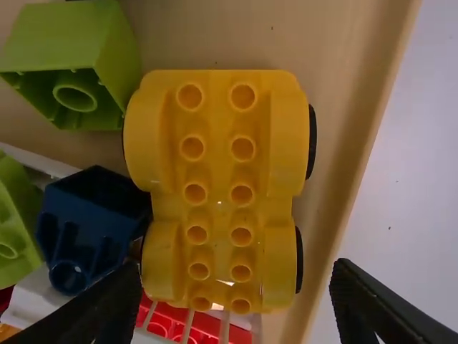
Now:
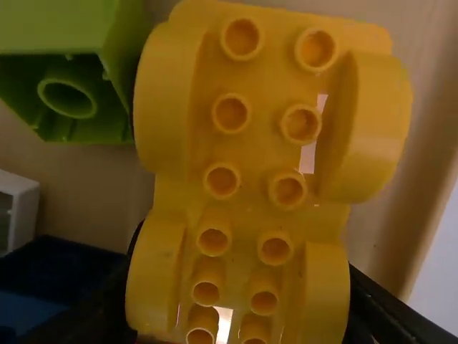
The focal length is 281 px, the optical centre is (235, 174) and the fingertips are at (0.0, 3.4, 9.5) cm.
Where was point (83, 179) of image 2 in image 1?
[92, 158]
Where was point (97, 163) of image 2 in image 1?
[102, 145]
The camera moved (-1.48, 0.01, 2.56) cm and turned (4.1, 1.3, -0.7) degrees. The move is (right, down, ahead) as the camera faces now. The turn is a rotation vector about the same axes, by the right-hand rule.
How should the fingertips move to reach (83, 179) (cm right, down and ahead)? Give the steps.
Match in image 1: (92, 158)
Lens distortion: small
Corrected for the turn = (92, 158) rotated by (-4.1, -1.3, 0.7) degrees = (84, 176)
Shift in y = 176 - 179 = -3 px, too small to triangulate
Depth by eye ≈ 9.6 cm
Right of the camera = (x - centre x) · depth / focal length = (83 - 235) · 9.6 / 281 = -5.2 cm
Down from the camera = (y - centre y) · depth / focal length = (179 - 174) · 9.6 / 281 = 0.2 cm
From the fingertips = (right, down, depth) - fingertips = (-5.2, 0.2, 9.6) - (0.0, 3.4, 9.5) = (-5.2, -3.2, 0.1) cm
Would closing now pinch that exact spot? no
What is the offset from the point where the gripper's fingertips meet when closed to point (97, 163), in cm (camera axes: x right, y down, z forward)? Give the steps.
Match in image 1: (102, 145)
Lens distortion: small
Corrected for the turn = (102, 145) rotated by (-4.1, -1.3, 0.7) degrees = (95, 163)
Shift in x = 95 - 97 = -2 px, too small to triangulate
Depth by eye ≈ 9.4 cm
Right of the camera = (x - centre x) · depth / focal length = (97 - 235) · 9.4 / 281 = -4.6 cm
Down from the camera = (y - centre y) · depth / focal length = (163 - 174) · 9.4 / 281 = -0.4 cm
From the fingertips = (right, down, depth) - fingertips = (-4.6, -0.4, 9.4) - (0.0, 3.4, 9.5) = (-4.6, -3.8, -0.1) cm
Would closing now pinch that exact spot? no
